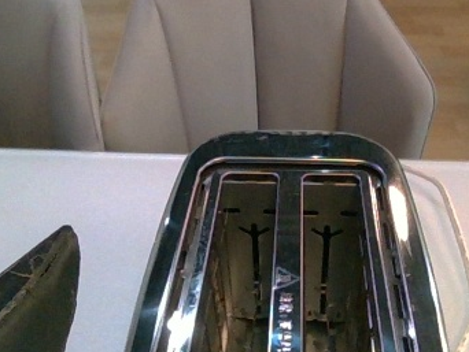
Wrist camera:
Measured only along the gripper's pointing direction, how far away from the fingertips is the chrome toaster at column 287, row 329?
10.0 centimeters.
